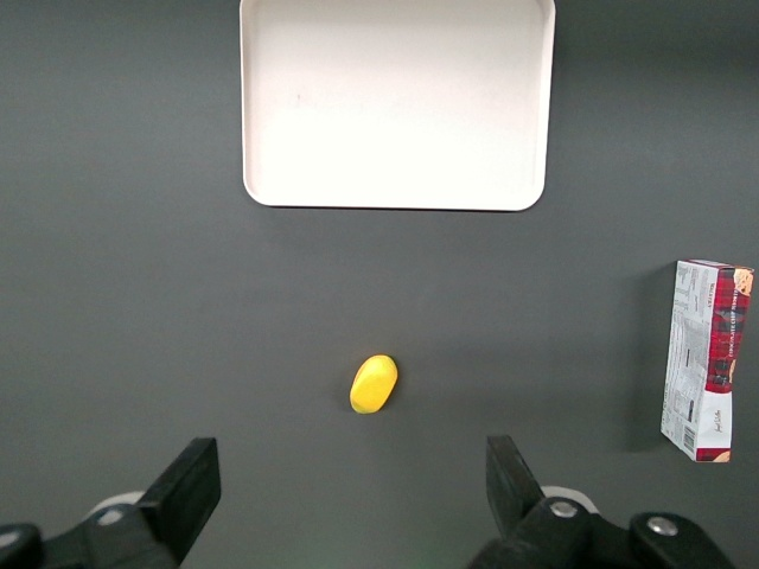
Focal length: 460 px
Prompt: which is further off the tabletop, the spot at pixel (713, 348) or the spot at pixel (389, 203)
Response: the spot at pixel (713, 348)

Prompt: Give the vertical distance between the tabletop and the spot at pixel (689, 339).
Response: 4.2 centimetres

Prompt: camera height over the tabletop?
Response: 60.1 centimetres

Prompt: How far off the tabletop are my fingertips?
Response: 44.9 centimetres

